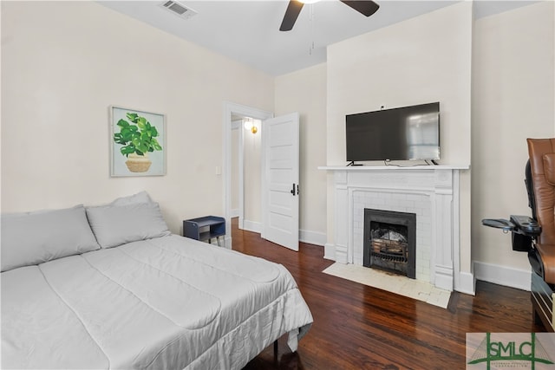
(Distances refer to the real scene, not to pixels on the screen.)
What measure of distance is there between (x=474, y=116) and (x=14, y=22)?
445 centimetres

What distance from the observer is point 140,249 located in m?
2.20

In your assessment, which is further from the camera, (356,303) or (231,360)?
(356,303)

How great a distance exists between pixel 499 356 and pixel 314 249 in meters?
2.55

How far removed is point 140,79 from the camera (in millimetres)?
2973

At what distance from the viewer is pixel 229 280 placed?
62.0 inches

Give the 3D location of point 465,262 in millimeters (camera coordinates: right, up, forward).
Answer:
(1908, -784, 2715)

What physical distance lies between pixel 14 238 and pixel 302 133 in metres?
3.69

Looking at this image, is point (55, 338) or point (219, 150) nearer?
point (55, 338)

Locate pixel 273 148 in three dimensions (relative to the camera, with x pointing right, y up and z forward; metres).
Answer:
(-0.07, 0.61, 4.48)

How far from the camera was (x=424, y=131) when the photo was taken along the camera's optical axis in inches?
111

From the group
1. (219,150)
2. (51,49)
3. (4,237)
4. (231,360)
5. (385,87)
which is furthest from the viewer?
(219,150)

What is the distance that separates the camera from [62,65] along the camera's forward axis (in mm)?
2426

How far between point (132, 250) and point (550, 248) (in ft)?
10.1

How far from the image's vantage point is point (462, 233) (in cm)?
273

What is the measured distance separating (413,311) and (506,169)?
1.84m

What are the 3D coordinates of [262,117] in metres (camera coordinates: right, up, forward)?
(-0.26, 1.15, 4.55)

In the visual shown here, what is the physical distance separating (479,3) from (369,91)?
127 cm

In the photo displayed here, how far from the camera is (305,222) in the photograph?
14.9ft

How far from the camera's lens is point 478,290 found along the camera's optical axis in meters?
2.71

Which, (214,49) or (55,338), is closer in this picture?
(55,338)

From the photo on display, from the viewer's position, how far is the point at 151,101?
10.1 feet

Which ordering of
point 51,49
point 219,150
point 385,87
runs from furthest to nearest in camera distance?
point 219,150, point 385,87, point 51,49
